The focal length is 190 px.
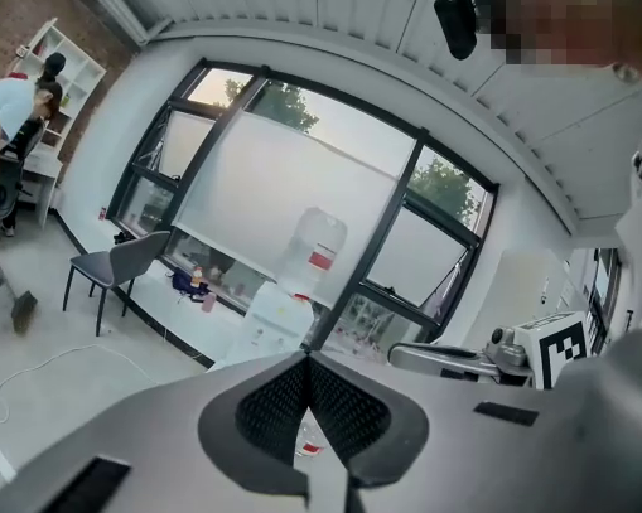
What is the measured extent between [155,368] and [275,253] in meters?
1.193

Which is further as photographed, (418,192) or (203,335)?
(418,192)

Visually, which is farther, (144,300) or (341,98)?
(341,98)

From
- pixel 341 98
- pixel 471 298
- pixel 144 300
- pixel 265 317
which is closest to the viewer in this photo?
pixel 265 317

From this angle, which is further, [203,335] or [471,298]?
[471,298]

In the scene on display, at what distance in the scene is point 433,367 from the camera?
0.476ft

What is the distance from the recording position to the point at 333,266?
1501 millimetres

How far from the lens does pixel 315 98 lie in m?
1.528

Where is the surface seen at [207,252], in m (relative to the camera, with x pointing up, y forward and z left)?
(0.034, 1.517, 0.998)

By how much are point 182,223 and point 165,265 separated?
0.411 meters

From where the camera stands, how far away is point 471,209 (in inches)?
62.59

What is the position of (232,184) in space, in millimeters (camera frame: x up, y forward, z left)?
(629, 1499, 762)

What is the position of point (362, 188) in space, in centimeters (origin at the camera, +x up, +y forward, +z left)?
(56.7, 152.4, -34.9)

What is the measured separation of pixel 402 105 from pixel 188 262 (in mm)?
2403

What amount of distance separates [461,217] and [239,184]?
205.2cm

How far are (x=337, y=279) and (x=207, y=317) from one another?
998 millimetres

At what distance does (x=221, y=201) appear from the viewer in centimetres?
149.7

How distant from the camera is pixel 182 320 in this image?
3.713 feet

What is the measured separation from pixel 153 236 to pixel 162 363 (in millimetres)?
843

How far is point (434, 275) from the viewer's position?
159.8 cm

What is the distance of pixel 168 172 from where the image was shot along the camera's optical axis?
1509mm

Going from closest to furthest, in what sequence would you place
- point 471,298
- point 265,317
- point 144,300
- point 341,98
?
point 265,317 → point 144,300 → point 471,298 → point 341,98

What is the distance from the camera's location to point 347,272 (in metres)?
1.497
